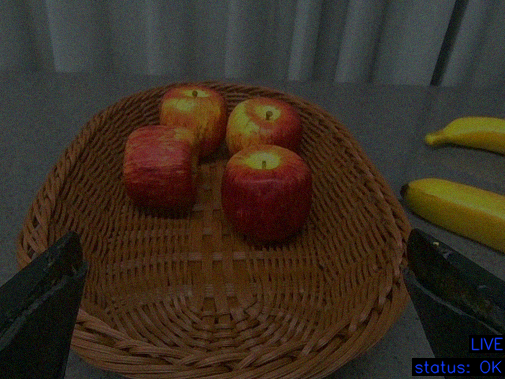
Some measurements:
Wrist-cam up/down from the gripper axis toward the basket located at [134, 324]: Down
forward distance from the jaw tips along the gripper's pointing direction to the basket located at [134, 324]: 72 mm
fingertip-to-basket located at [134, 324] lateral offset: 50 mm to the left
